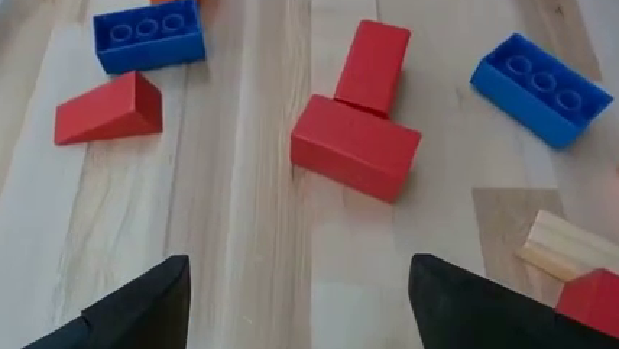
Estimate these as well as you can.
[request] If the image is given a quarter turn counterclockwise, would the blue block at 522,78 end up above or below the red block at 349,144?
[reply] above
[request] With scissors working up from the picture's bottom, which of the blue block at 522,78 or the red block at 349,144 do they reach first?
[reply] the red block
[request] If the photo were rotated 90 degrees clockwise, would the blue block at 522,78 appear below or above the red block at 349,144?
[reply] below
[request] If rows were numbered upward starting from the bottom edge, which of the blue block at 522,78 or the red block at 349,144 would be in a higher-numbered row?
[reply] the blue block
